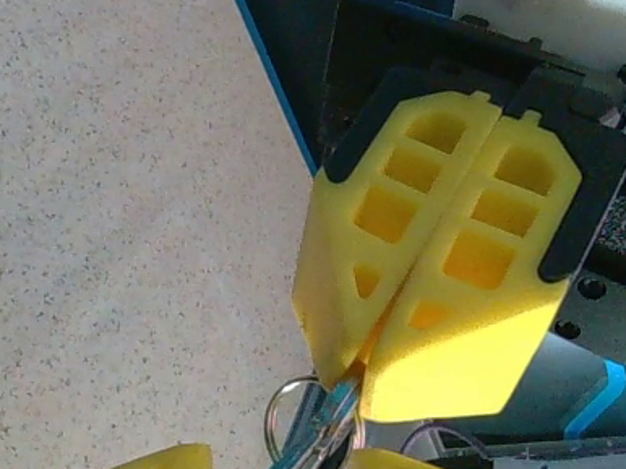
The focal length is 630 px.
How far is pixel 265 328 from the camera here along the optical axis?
513 mm

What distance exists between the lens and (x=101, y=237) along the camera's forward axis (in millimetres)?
365

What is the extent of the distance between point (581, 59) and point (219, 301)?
1.142 feet

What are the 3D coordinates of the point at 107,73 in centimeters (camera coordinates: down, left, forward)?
(-10.4, 13.4, 40.4)

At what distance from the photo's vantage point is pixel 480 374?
114mm

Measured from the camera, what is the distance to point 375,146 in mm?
128

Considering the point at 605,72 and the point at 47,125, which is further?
the point at 47,125

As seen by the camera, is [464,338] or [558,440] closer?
[464,338]

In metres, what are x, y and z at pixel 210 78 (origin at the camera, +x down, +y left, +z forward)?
(-0.130, 0.086, 0.525)

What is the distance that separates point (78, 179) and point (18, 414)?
138 mm

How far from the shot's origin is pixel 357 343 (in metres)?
0.105

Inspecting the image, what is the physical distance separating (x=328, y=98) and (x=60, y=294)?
0.714ft

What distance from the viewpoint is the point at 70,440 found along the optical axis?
0.311m

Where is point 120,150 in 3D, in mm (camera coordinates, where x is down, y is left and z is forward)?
(-54, 123, 399)

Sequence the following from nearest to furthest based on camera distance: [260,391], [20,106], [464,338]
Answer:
[464,338], [20,106], [260,391]

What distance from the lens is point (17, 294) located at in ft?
0.992

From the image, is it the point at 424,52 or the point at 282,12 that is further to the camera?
the point at 282,12

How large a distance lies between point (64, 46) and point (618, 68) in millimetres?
323

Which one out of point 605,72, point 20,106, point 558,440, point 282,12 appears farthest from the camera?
point 558,440

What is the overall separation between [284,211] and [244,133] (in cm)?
8.5

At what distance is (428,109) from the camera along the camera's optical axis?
0.437 ft

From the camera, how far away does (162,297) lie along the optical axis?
40.5 centimetres

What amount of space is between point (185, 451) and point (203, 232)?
0.388 m
